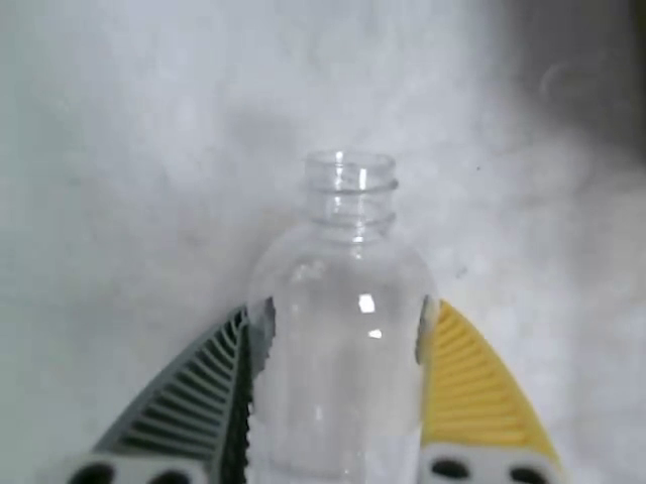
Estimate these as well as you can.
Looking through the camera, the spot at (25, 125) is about fourteen centimetres away.
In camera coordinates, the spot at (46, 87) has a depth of fourteen centimetres.
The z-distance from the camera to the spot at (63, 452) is sixteen centimetres.
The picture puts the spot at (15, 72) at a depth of fourteen centimetres.
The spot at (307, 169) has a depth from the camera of thirteen centimetres.
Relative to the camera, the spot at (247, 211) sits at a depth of fourteen centimetres.
